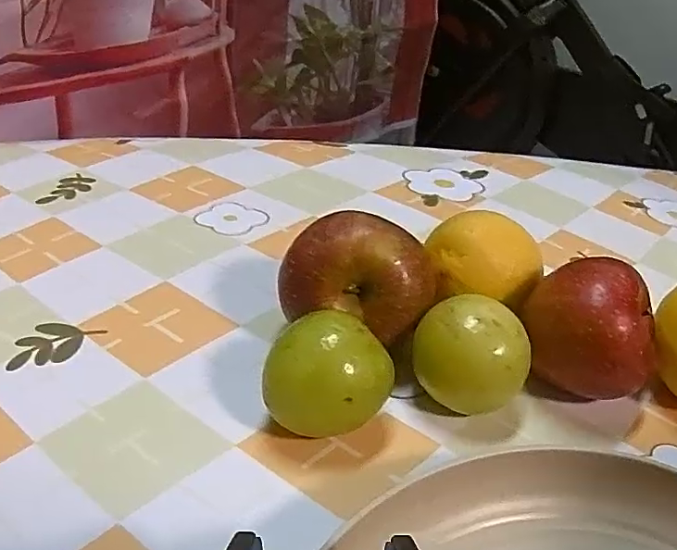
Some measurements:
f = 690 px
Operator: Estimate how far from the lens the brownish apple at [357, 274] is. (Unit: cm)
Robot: 27.8
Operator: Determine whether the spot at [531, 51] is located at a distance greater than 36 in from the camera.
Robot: Yes
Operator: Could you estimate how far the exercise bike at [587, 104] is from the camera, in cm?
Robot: 129.1
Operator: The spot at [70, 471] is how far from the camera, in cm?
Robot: 23.5
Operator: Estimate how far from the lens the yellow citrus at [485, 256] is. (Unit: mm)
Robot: 301
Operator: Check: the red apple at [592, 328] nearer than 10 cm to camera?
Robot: No
